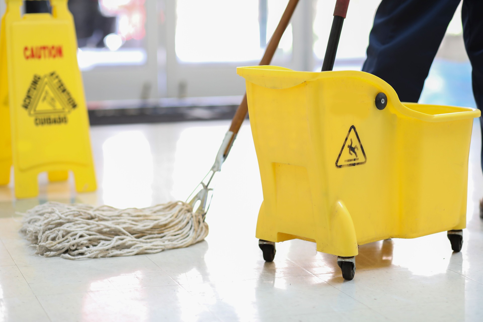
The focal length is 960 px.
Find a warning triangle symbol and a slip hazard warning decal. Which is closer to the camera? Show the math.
Warning triangle symbol: at (351, 150), depth ≈ 216.5 cm
Slip hazard warning decal: at (48, 100), depth ≈ 318.7 cm
Comparison: 216.5 < 318.7
Answer: warning triangle symbol
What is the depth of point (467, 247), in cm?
244.9
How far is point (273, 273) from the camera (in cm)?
224.1
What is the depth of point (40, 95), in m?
3.170
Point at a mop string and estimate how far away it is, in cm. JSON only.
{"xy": [110, 229], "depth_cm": 244.7}
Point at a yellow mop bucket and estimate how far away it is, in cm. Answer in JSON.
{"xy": [353, 160], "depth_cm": 217.5}
